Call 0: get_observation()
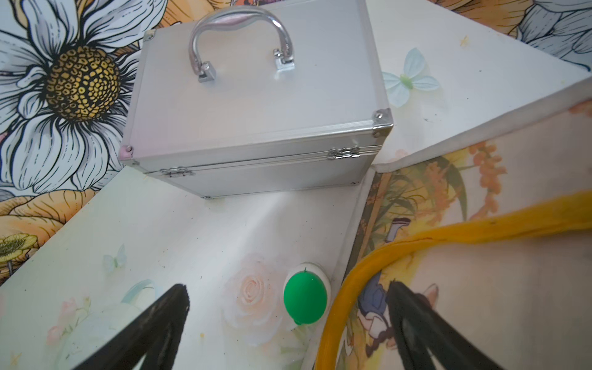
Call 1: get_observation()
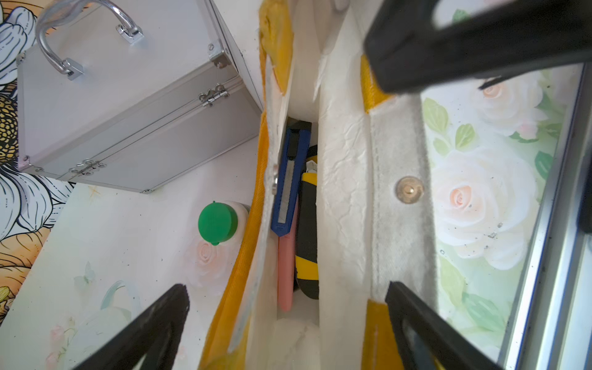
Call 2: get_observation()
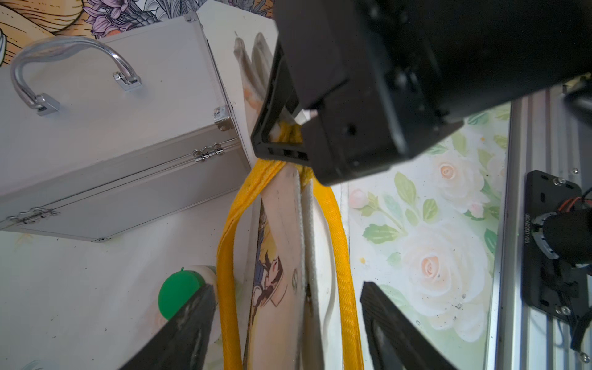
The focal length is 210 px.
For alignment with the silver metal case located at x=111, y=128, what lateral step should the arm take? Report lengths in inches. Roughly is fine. 7 inches to the left
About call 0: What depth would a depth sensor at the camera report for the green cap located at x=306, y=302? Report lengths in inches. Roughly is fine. approximately 7 inches
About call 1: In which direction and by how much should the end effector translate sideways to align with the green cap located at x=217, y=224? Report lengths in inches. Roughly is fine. 3 inches to the left
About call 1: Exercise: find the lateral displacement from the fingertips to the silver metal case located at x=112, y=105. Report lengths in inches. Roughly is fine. 7 inches to the left
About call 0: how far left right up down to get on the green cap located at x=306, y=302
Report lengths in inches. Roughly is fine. 1 inch to the right, 4 inches down
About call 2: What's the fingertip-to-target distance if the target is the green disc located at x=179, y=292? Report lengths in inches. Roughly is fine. approximately 6 inches
